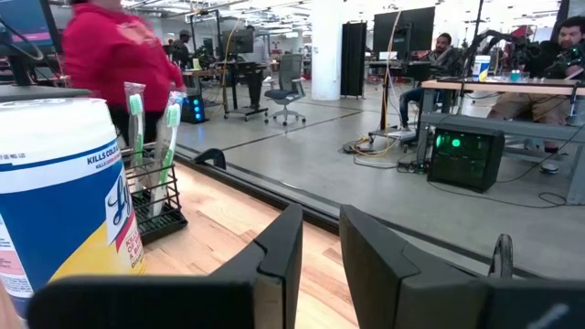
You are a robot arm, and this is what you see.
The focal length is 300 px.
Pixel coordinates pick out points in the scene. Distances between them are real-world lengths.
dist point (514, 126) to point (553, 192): 74.3 cm
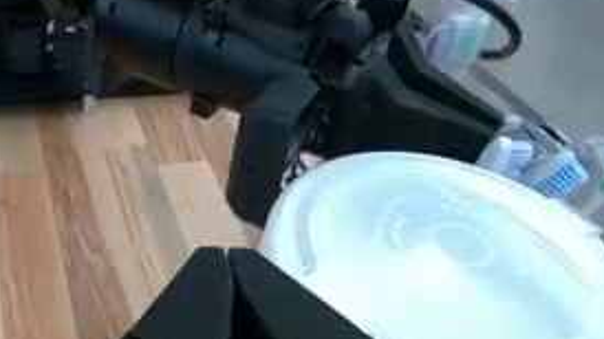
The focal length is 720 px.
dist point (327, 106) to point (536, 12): 341.7 cm
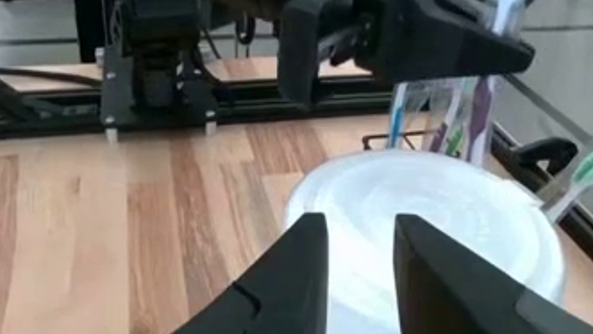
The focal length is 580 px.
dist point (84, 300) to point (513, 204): 34.1 cm
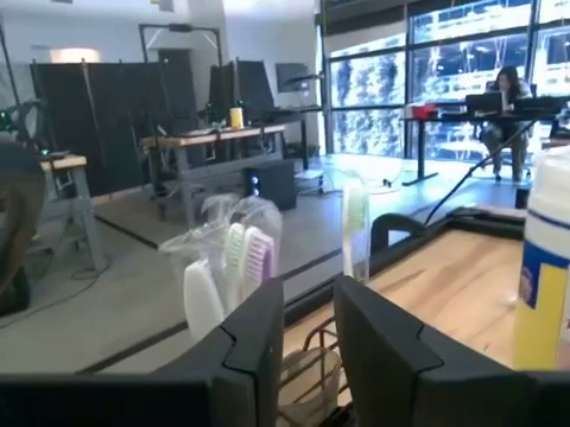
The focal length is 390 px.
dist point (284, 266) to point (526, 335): 253.6 cm
